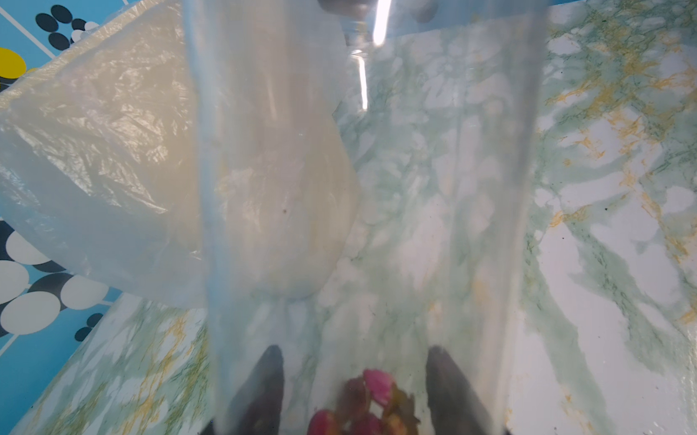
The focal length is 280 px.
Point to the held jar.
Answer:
(369,183)

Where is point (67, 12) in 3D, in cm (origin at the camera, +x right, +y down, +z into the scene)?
(-39.1, -26.7, 37.8)

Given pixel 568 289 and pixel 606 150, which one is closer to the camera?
pixel 568 289

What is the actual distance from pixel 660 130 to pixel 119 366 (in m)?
0.685

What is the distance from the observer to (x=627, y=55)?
0.351 metres

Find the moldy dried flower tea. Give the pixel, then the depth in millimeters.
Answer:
(362,418), 75 millimeters

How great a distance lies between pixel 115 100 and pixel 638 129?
1.475ft

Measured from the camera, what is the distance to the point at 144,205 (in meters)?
0.136

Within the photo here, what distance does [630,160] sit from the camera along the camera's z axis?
279 mm

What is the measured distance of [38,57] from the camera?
367 millimetres

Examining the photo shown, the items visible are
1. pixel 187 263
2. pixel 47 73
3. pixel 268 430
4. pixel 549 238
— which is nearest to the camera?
pixel 268 430

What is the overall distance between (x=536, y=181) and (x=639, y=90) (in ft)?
0.549

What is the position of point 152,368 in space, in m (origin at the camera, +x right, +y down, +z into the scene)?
(-0.243, 0.175, 0.360)

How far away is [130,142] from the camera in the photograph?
126 mm

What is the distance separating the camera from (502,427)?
0.213 meters

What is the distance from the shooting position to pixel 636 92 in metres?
0.316

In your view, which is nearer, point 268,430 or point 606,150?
point 268,430

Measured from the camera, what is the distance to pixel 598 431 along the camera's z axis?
194 mm

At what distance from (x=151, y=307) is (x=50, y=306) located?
0.494ft
